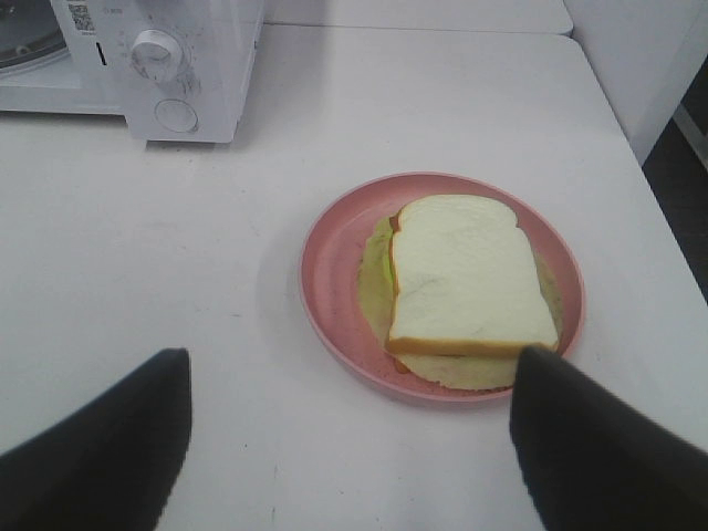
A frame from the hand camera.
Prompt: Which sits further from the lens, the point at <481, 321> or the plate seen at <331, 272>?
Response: plate seen at <331, 272>

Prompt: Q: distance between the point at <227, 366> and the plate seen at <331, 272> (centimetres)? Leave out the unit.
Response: 10.5

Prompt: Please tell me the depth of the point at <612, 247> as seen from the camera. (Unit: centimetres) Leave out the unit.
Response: 46.7

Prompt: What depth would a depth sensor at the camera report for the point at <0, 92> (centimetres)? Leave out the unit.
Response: 47.2

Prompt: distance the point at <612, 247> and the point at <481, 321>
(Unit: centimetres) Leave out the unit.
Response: 18.2

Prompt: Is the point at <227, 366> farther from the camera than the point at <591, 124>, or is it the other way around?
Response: point at <591, 124>

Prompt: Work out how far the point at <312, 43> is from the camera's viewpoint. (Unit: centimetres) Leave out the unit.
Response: 65.4

